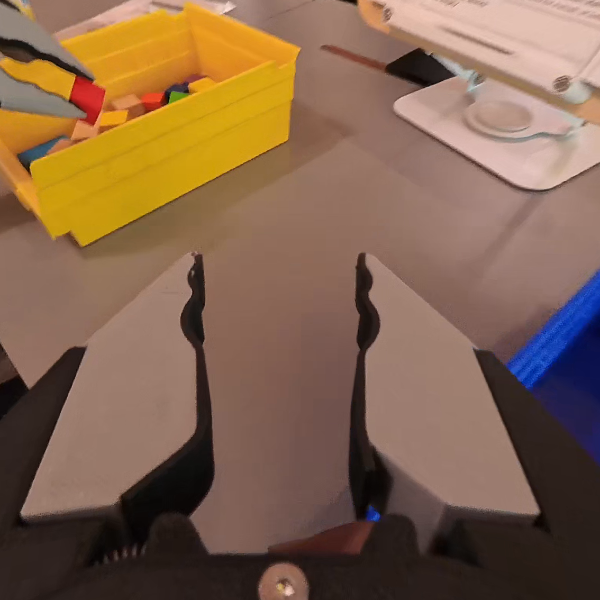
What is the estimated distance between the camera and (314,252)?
0.394m

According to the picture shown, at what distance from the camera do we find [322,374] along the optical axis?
31.6 cm

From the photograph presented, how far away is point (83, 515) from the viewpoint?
6.0 cm

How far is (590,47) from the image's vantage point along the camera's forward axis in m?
0.330

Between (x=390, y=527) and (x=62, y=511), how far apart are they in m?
0.047

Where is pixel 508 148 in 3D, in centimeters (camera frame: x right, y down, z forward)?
(23.1, -16.9, 48.2)

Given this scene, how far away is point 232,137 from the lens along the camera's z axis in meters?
0.441

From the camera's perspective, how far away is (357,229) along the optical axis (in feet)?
1.354

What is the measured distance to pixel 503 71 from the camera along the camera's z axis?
36.2 cm

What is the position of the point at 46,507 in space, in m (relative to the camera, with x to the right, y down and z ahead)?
(-0.037, 0.030, 0.060)

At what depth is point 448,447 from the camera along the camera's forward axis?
0.237 feet

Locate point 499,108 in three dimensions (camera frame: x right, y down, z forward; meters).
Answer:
(0.240, -0.232, 0.522)

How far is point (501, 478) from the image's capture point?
6.8cm

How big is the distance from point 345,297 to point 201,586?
317mm

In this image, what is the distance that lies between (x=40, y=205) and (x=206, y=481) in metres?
0.349
